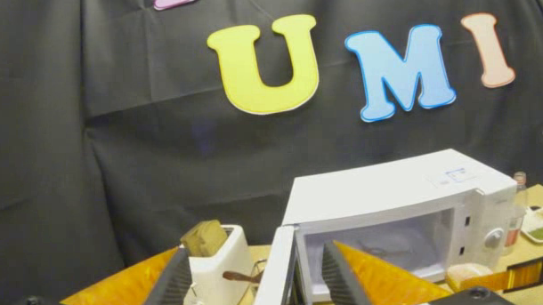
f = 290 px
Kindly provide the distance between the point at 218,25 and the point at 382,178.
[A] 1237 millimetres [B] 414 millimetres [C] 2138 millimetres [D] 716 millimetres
D
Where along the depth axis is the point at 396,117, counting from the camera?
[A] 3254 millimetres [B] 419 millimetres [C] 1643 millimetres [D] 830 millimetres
D
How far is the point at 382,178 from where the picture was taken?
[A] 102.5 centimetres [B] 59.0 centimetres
B
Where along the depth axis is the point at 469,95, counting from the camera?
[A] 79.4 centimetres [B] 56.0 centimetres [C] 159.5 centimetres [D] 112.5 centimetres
A
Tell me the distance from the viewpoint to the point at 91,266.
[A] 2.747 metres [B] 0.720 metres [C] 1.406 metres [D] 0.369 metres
B
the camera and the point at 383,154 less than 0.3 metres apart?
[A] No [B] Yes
A
